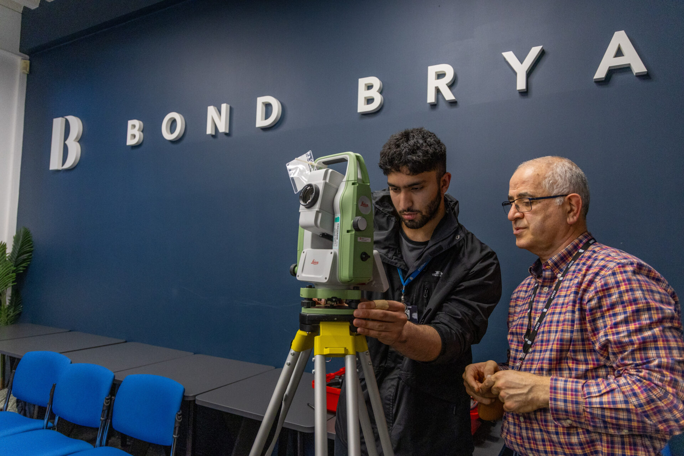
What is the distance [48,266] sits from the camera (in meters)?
4.55

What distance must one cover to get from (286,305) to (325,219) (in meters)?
1.91

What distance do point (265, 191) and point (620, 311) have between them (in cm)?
253

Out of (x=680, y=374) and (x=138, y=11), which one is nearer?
(x=680, y=374)

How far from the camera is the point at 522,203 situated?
1.36 m

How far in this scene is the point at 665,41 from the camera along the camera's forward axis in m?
1.98

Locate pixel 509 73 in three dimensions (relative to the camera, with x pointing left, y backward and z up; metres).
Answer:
(-0.92, -2.32, 0.85)

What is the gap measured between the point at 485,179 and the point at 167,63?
3.04m

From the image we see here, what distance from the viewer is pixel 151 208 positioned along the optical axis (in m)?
3.80

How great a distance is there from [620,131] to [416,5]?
1.40 meters

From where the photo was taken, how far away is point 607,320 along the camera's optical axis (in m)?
1.08

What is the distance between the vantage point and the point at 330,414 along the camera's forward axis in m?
2.19

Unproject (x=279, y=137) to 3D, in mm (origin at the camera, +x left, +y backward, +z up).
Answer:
(469, -3154, 674)

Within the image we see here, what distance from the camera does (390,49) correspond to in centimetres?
271

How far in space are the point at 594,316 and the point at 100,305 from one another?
4294 mm

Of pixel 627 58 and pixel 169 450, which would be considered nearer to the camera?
pixel 627 58

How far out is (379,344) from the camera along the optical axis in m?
1.50

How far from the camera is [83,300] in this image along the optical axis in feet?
13.9

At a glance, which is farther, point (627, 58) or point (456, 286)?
point (627, 58)

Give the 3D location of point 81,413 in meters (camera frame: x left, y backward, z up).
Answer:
(1.59, -2.57, -1.13)

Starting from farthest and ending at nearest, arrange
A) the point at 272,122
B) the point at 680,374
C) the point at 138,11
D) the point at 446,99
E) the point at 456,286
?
the point at 138,11, the point at 272,122, the point at 446,99, the point at 456,286, the point at 680,374

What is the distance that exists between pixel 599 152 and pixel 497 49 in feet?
2.59

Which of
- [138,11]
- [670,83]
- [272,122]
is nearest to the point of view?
[670,83]
